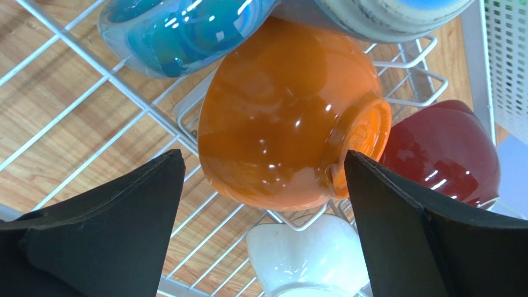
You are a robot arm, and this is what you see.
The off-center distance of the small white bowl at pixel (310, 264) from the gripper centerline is 3.0 centimeters to the right.
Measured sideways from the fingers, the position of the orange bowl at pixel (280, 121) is 0.7 centimeters to the right.
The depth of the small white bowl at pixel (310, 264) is 20.7 centimeters.
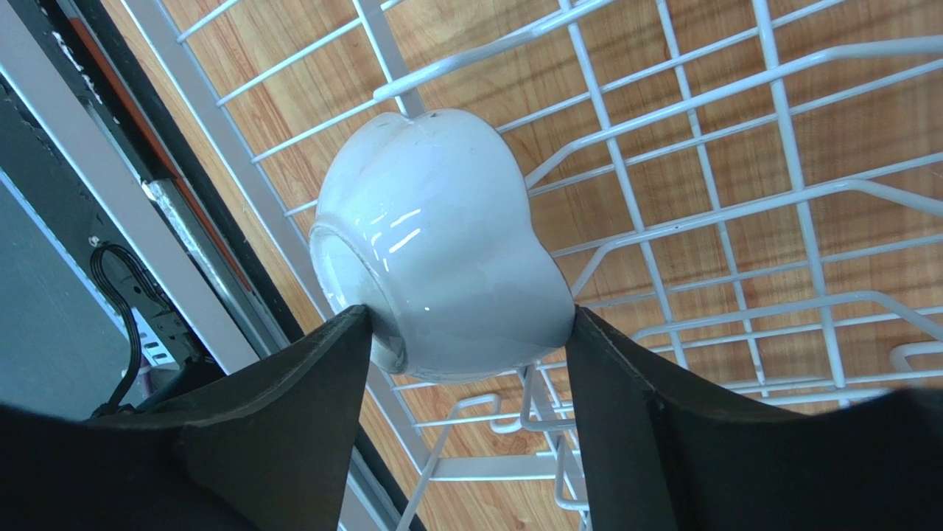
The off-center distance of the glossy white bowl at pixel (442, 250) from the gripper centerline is 0.5 centimeters to the left.
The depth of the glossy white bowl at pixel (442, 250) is 11.8 centimeters.
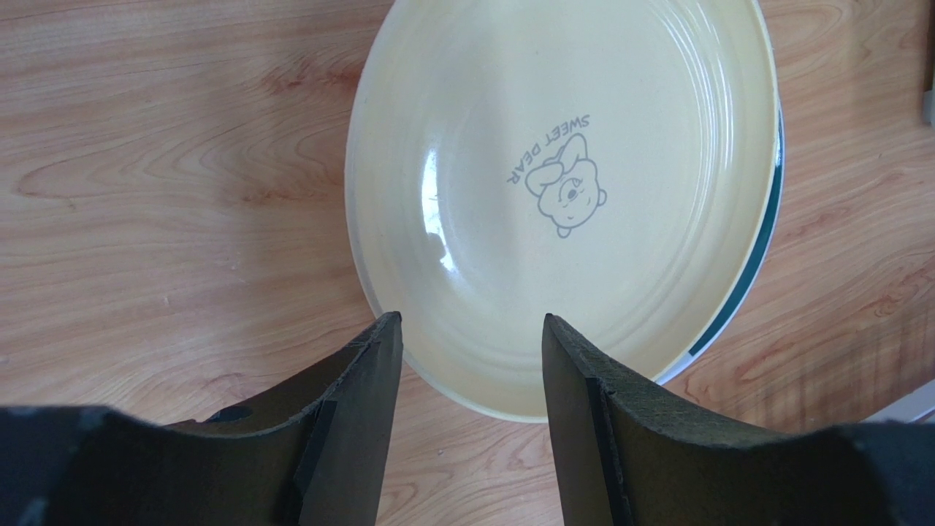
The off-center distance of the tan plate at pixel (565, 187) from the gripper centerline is 4.0 centimeters to the right.
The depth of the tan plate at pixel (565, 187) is 21.1 centimeters.
